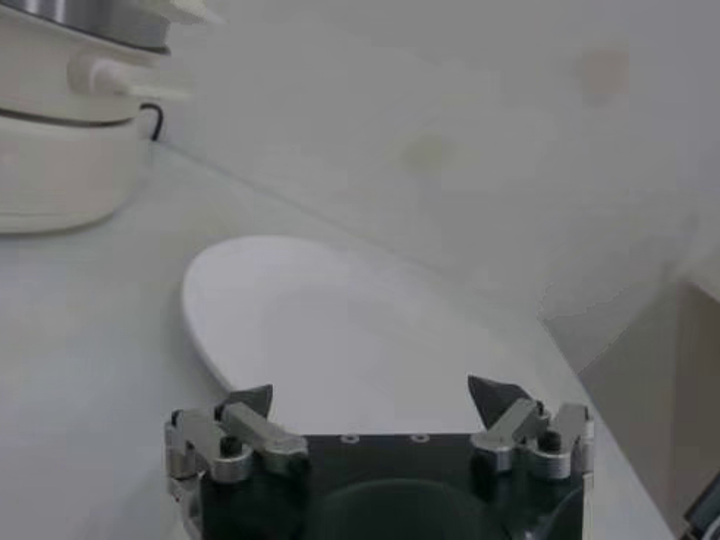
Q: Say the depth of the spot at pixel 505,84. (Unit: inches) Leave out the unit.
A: 25
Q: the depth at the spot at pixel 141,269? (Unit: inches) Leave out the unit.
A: 15
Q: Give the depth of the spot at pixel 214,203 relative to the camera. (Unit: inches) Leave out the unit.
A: 22
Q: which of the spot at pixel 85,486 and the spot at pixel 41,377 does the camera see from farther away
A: spot at pixel 41,377
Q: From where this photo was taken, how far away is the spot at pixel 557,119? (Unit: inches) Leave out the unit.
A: 25
